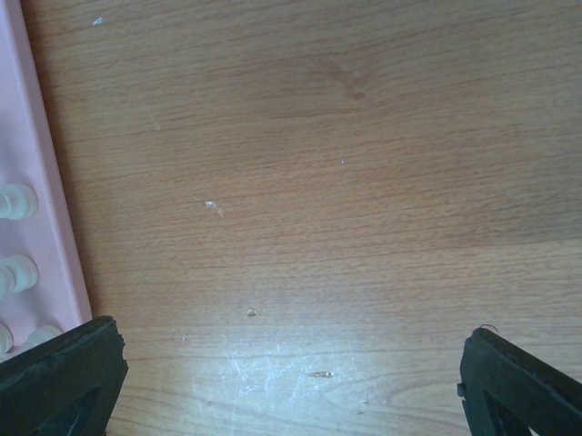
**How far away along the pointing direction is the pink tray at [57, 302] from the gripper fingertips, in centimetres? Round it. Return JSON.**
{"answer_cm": 6}

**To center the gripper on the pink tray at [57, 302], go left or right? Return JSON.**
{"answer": "left"}

